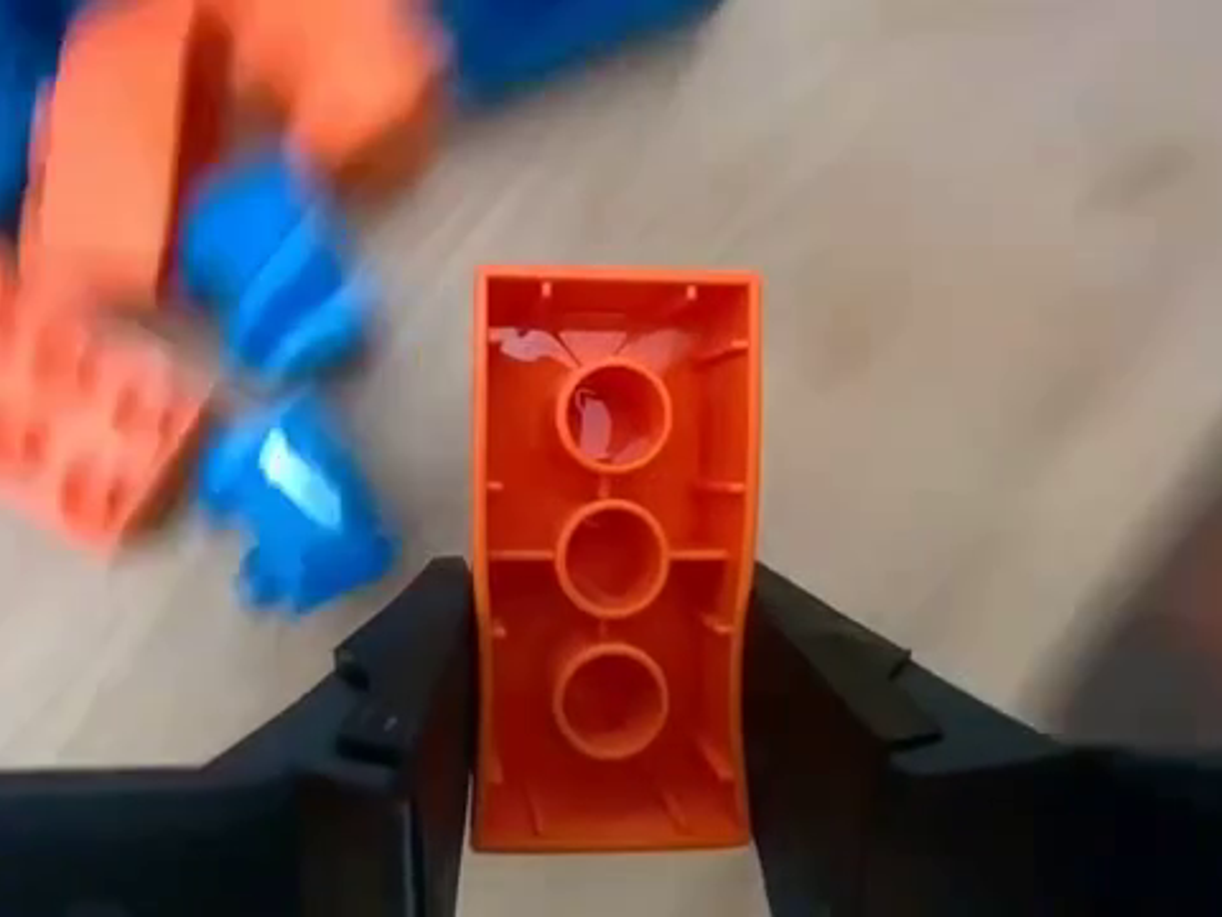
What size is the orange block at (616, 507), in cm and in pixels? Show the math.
True span: about 6.6 cm
Endpoints: (616, 271), (616, 849)
Span in the image = 849 - 271 = 578 px
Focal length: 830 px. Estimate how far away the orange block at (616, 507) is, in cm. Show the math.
Depth = focal length * true span / span in the image = 830 * 6.6 / 578 = 9.5 cm
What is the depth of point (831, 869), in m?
0.069
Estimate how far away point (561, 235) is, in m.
0.172
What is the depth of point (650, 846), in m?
0.093
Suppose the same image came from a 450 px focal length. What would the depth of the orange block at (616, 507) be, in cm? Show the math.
Depth = focal length * true span / span in the image = 450 * 6.6 / 578 = 5.1 cm
